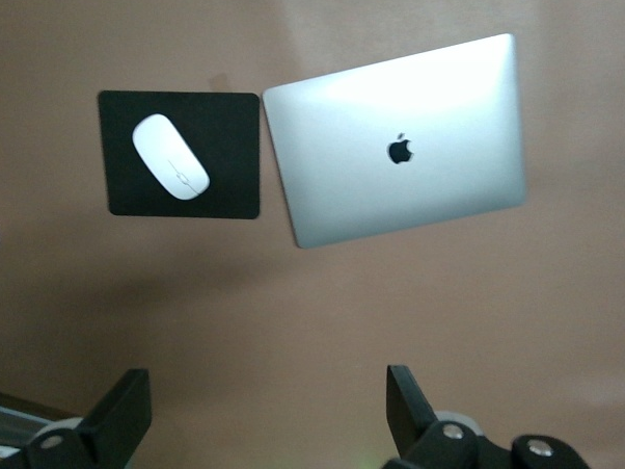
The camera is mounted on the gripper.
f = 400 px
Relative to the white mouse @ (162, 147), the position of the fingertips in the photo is lower.
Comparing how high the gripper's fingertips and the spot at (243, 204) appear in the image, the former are lower.
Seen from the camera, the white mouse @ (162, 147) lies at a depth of 50 cm.
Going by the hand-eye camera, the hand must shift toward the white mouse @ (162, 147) up.
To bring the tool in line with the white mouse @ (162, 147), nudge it left.
